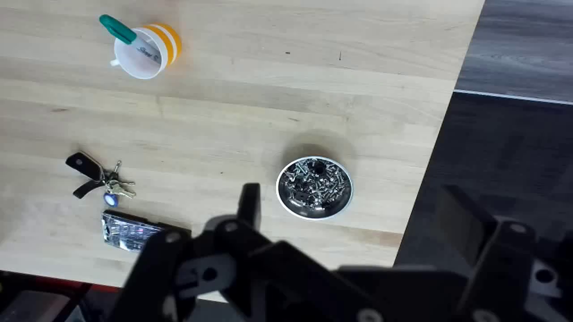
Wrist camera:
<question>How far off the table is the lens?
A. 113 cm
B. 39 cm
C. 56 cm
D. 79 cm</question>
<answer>C.</answer>
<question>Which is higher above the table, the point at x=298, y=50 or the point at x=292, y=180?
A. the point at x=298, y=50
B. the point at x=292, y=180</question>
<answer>B.</answer>
